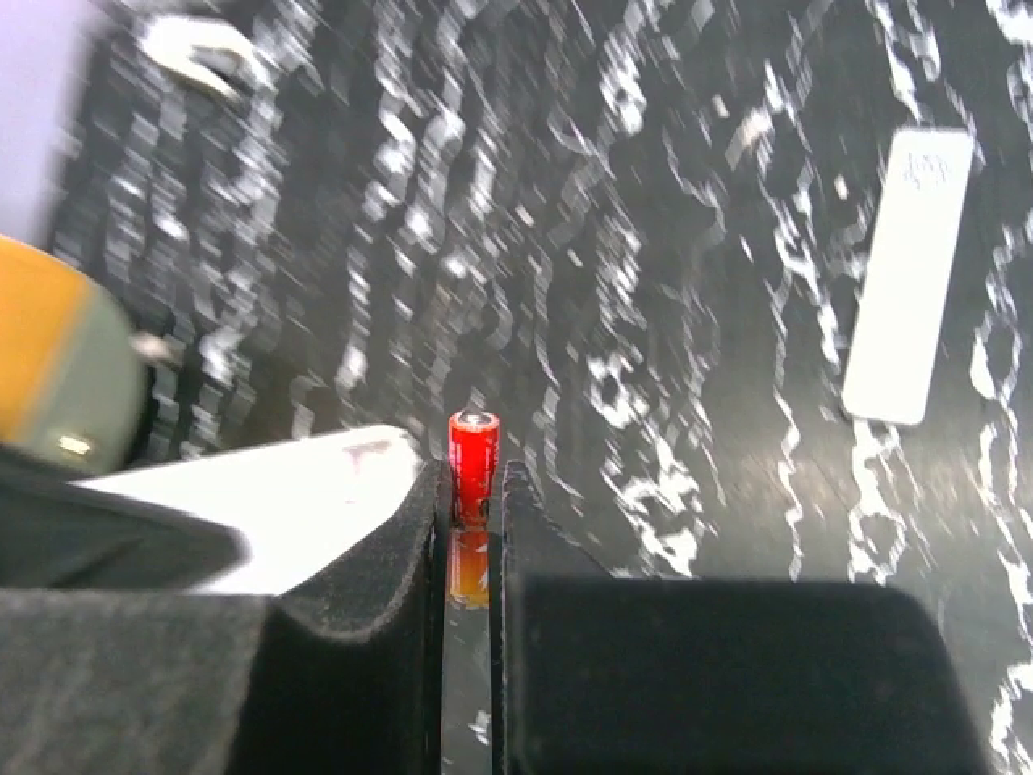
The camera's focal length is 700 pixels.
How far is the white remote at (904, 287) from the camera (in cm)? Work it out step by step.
Actual span ≈ 16.0 cm
Edge pixels: (880, 420), (933, 129)
Apparent span = sqrt((933 - 880)^2 + (420 - 129)^2) = 296 px
Distance = focal length * actual span / apparent span = 700 * 16.0 / 296 = 37.8 cm
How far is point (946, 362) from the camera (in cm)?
34.8
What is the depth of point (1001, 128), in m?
0.362
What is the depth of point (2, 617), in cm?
3.3
